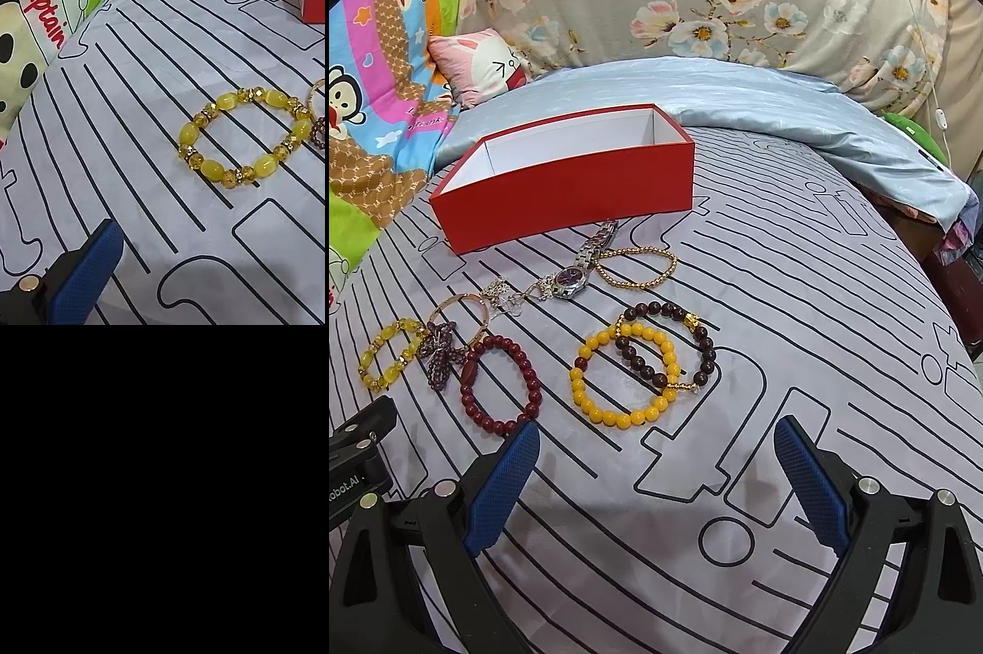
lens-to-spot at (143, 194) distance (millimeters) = 172
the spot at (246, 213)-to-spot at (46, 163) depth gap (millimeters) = 56
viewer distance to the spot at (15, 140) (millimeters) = 226
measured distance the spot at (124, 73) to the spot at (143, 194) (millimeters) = 101
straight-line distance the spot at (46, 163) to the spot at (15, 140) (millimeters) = 47
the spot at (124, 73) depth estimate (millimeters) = 223
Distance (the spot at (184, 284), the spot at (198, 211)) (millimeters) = 40
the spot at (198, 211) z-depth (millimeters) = 158
